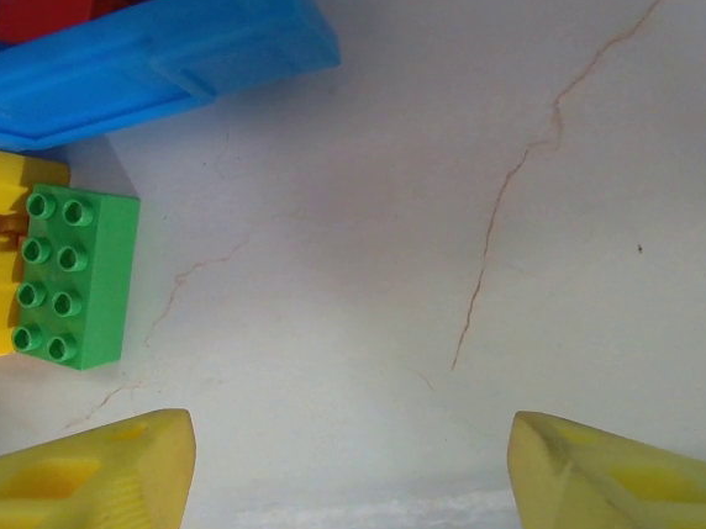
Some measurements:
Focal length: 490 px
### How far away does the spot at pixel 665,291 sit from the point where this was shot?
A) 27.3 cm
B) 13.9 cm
B

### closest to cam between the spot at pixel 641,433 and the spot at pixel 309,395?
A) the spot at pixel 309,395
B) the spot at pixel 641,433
B

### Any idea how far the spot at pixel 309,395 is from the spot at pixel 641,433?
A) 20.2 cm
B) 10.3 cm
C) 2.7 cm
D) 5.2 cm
B

